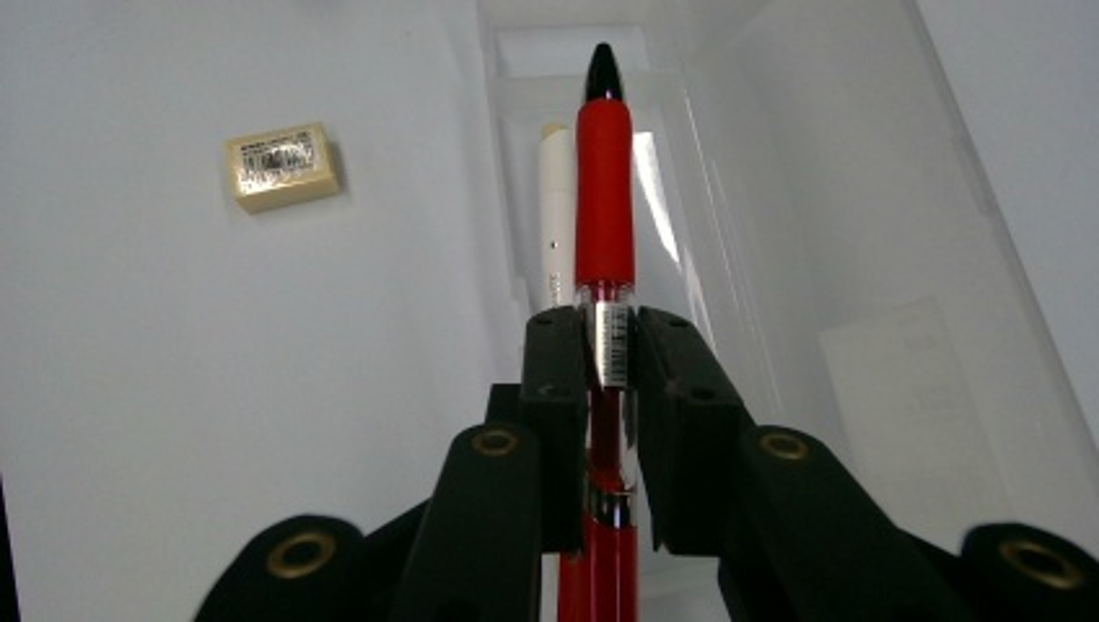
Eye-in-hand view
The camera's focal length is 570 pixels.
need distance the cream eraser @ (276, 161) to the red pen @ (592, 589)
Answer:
17 cm
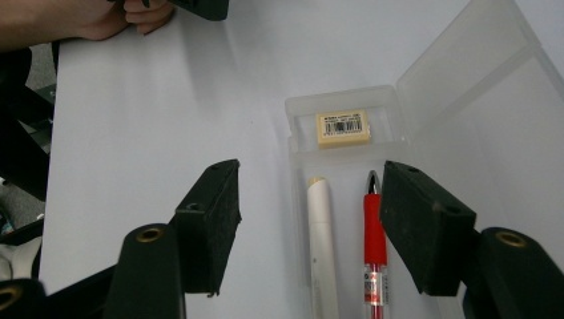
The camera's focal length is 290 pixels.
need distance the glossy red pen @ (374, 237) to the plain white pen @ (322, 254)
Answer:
3 cm
